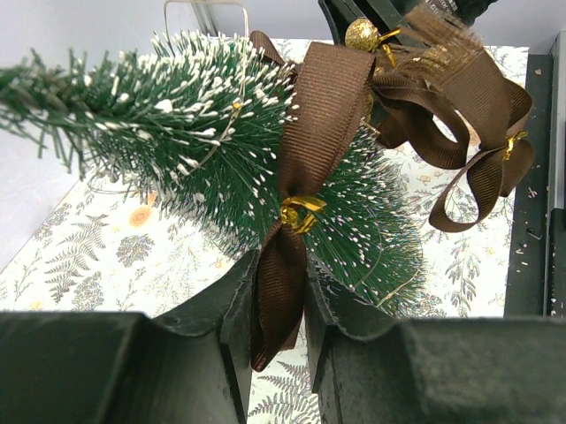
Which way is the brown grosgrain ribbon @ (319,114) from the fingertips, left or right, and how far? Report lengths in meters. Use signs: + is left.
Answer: -0.013
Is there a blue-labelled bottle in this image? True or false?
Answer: False.
